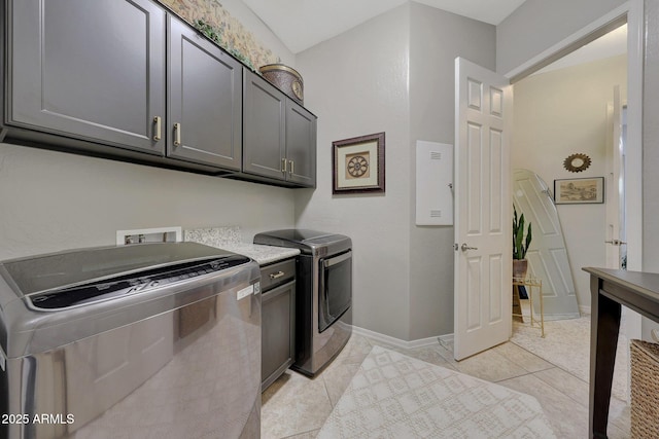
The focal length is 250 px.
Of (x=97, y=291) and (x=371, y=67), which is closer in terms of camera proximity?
(x=97, y=291)

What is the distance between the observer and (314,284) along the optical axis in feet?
5.73

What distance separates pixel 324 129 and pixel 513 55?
1.84 metres

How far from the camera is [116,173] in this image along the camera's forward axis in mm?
1337

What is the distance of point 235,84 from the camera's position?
162 cm

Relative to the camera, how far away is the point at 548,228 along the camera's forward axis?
2.96 m

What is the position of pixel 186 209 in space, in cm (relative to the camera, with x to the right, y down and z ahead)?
(-98, -7, 170)

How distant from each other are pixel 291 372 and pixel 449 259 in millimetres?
1662

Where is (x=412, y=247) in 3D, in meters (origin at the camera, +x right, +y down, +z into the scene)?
(0.73, 0.24, 2.17)

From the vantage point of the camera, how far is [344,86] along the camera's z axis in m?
2.47

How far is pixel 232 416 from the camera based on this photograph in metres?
1.02

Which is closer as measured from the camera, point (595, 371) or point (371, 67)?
point (595, 371)

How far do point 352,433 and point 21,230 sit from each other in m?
1.82

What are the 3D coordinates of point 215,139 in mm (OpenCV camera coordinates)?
(-691, -487, 1498)

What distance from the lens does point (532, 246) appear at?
299 cm

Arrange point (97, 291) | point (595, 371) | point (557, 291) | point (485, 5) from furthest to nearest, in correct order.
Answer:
point (557, 291) → point (485, 5) → point (595, 371) → point (97, 291)

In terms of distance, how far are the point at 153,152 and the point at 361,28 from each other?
7.33ft

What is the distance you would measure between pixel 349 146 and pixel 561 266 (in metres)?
2.84

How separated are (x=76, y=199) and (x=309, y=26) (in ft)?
7.82

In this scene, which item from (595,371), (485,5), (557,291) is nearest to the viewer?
(595,371)

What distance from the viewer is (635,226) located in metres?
1.38

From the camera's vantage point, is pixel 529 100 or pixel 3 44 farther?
pixel 529 100

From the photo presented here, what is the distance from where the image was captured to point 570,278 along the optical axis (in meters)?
2.84
